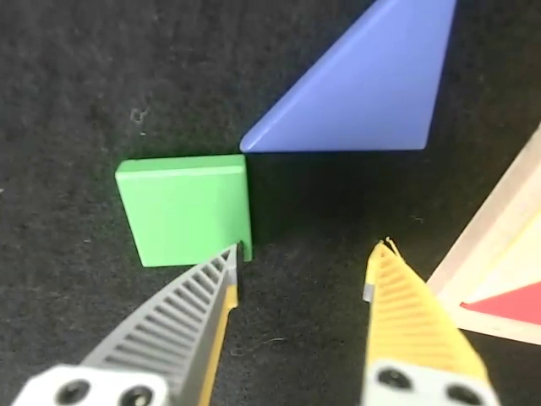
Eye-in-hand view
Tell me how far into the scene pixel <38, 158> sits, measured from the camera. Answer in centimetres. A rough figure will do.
11 cm
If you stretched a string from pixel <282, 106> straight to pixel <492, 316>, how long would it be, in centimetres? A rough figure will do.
11 cm
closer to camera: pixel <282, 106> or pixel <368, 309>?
Pixel <282, 106>
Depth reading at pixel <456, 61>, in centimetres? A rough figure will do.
9 cm
